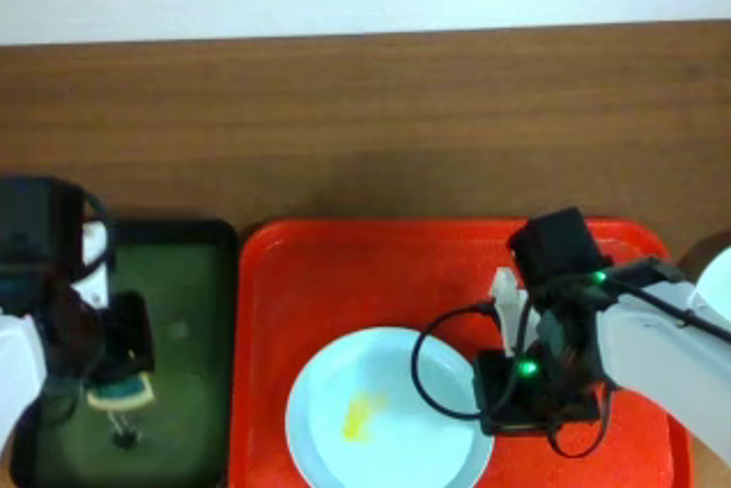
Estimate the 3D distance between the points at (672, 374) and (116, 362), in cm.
41.2
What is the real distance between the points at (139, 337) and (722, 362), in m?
0.430
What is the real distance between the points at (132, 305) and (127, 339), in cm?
2.7
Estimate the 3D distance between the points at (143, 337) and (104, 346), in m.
0.037
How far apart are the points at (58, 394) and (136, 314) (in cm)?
8.7
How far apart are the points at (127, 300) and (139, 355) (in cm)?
4.3
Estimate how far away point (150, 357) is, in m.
0.792
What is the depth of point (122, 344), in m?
0.794
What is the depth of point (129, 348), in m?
0.794
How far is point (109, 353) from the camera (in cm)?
78.0
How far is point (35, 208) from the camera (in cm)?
68.3
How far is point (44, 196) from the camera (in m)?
0.684
